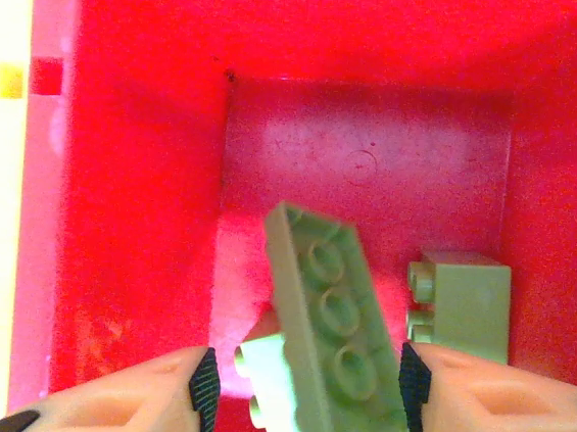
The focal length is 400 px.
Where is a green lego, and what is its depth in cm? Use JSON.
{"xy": [338, 351], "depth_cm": 9.7}
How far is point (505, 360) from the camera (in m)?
0.105
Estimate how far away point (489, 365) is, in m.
0.076
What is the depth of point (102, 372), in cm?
8.8
